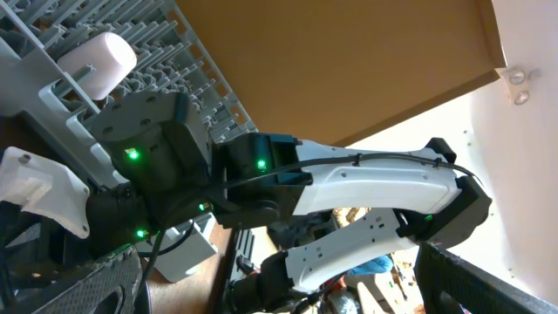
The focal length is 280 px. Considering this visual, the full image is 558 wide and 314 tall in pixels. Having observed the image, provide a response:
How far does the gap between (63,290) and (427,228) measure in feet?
1.22

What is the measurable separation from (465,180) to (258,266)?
522 millimetres

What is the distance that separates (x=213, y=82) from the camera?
76.4 cm

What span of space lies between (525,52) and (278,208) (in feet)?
10.03

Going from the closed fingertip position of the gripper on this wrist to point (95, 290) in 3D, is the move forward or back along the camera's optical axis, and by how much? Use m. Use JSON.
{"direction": "back", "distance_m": 0.023}

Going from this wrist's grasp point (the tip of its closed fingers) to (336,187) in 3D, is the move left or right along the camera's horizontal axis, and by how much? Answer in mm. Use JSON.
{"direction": "right", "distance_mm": 56}

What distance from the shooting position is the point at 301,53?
32.59 inches

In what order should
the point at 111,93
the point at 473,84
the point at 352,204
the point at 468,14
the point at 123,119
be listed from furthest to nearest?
the point at 473,84 > the point at 468,14 > the point at 111,93 > the point at 352,204 > the point at 123,119

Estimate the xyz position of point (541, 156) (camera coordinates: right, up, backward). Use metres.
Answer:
(2.387, 0.010, -2.552)

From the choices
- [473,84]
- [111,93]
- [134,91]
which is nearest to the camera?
[111,93]

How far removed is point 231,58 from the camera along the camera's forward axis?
0.84m

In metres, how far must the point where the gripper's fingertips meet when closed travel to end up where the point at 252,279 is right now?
0.46

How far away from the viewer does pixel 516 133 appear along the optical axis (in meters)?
2.63

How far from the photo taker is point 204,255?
0.41m

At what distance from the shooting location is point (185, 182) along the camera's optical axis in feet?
0.78

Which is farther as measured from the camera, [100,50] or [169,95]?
[100,50]

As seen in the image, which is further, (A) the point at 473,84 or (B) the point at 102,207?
(A) the point at 473,84

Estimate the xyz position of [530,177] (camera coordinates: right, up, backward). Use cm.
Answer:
(242.4, -19.1, -270.8)

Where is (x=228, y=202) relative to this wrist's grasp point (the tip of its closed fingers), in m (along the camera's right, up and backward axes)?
(-0.043, -0.005, -0.150)

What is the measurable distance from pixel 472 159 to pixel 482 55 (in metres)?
2.57

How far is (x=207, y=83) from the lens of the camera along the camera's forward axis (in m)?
0.76

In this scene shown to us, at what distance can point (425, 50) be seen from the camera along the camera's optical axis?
0.81 meters

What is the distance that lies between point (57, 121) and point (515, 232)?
4022 mm

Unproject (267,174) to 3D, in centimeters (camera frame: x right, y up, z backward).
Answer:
(-1.1, -1.5, -24.7)

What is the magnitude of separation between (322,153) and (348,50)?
2.079ft

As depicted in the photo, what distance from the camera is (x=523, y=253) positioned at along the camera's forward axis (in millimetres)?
3101

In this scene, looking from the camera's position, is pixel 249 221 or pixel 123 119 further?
pixel 249 221
